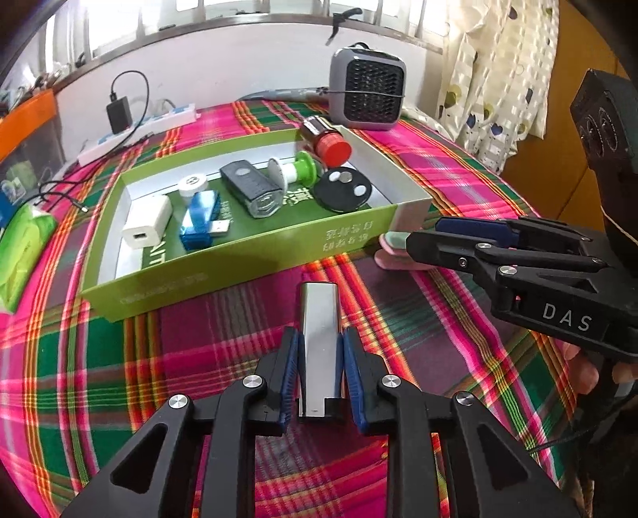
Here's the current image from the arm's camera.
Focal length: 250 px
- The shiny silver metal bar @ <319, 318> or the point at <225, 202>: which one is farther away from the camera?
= point at <225, 202>
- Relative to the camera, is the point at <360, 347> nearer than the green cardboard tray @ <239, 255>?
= Yes.
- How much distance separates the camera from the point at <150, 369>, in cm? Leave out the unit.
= 10.6
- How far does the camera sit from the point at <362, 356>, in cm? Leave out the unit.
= 9.4
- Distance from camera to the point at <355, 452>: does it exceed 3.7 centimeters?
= Yes.
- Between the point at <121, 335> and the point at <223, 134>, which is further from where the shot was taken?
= point at <223, 134>
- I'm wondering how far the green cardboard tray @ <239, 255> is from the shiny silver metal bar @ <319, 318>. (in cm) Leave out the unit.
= 5.4
